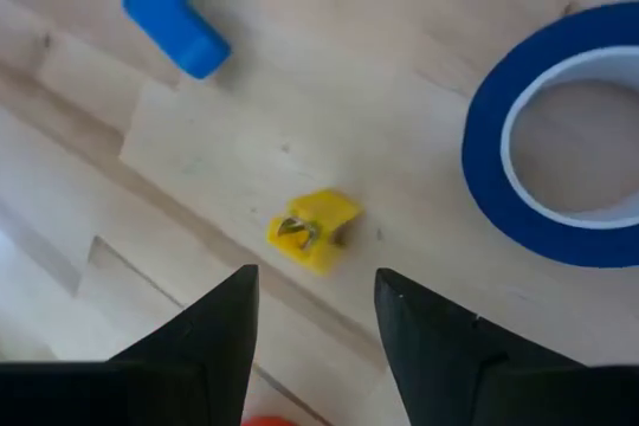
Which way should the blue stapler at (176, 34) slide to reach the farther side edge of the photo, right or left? right
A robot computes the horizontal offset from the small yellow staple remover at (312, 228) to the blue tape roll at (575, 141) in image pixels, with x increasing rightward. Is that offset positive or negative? positive
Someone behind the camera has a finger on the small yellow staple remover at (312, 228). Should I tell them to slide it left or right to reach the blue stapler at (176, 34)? left
